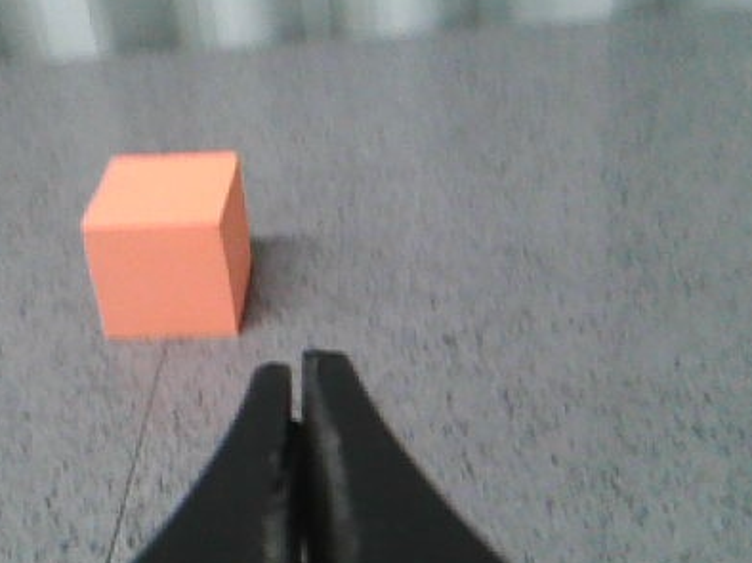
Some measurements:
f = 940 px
The TCP must translate sideways to align with the orange cube at x=167, y=226, by 55 millimetres left.
Measured along the approach axis, the fingertips are short of the orange cube at x=167, y=226 by 261 millimetres.
